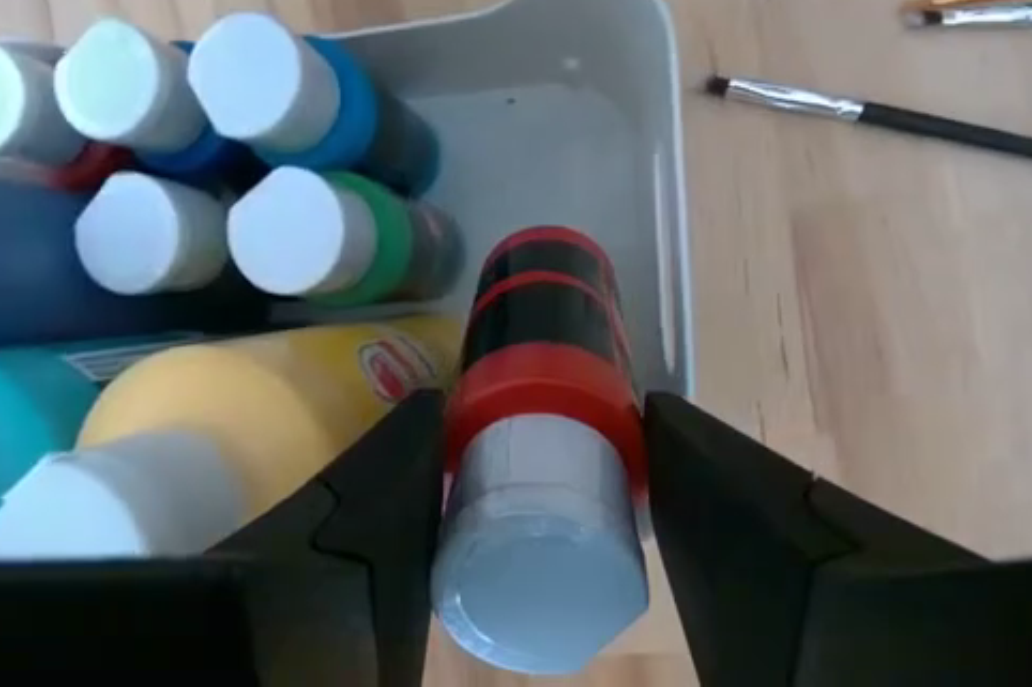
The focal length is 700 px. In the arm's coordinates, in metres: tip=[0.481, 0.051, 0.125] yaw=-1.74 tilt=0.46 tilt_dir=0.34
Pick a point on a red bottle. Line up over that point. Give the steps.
Red bottle: pixel (532, 379)
Spot straight below the gripper: (547, 428)
Gap right in the image: about 0.001 m
Gap up in the image: about 0.008 m
Image right, in the arm's axes = (cos(yaw), sin(yaw)) = (cos(-1.74), sin(-1.74)) = (-0.168, -0.986)
Image up, in the arm's axes = (-sin(yaw), cos(yaw)) = (0.986, -0.168)
Move = gap right * image right + gap up * image up = 0.001 * (-0.168, -0.986) + 0.008 * (0.986, -0.168) = (0.008, -0.002) m
New position = tip + move = (0.481, 0.051) + (0.008, -0.002) = (0.489, 0.049) m
Distance to move = sqrt(0.008^2 + (-0.002)^2) = 0.008 m
Lined up already (within 0.02 m)? 0.008 < 0.02, so yes
